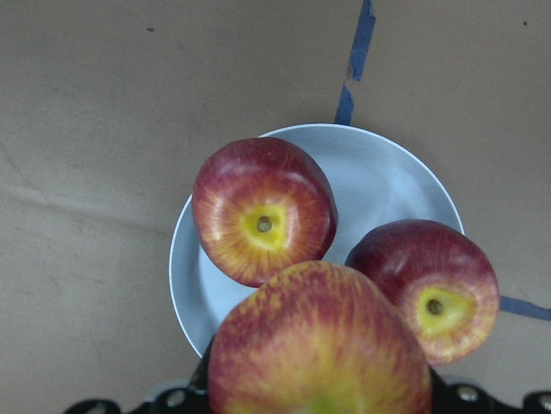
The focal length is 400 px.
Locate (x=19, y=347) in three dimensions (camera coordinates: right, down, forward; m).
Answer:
(-0.182, 0.099, 0.276)

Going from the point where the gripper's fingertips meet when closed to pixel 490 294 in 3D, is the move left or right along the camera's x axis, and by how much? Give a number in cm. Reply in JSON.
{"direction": "right", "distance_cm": 9.2}

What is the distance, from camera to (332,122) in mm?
249

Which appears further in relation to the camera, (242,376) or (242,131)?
(242,131)

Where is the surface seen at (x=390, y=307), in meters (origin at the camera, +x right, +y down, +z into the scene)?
(0.035, 0.033, 0.127)

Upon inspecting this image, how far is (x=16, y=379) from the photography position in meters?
0.28

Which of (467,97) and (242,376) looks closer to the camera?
(242,376)

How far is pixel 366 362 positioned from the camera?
4.29 inches

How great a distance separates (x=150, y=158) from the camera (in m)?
0.25

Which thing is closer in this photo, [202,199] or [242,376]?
[242,376]

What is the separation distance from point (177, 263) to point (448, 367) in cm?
19.7

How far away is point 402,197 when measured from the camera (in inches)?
9.87

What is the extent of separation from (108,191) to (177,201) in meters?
0.05

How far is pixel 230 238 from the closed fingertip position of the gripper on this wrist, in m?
0.06

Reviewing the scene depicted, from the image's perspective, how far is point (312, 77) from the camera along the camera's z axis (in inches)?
9.66

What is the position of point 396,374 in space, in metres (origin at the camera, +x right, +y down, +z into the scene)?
(0.031, 0.046, 0.108)

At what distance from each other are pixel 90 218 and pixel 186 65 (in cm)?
11.7

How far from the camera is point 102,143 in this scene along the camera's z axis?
25.3 centimetres

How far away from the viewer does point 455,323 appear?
196mm

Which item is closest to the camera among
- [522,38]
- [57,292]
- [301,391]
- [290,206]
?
[301,391]

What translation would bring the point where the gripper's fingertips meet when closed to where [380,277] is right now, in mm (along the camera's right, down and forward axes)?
(39, -24, 39)

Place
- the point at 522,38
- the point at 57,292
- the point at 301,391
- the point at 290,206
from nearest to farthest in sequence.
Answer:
1. the point at 301,391
2. the point at 290,206
3. the point at 522,38
4. the point at 57,292

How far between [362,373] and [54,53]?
254 millimetres

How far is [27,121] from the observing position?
0.25 m

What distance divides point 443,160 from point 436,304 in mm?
98

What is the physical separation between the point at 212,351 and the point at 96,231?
17.2 cm

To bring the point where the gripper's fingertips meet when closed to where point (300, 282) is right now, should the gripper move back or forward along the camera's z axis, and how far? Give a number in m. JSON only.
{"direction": "back", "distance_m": 0.033}
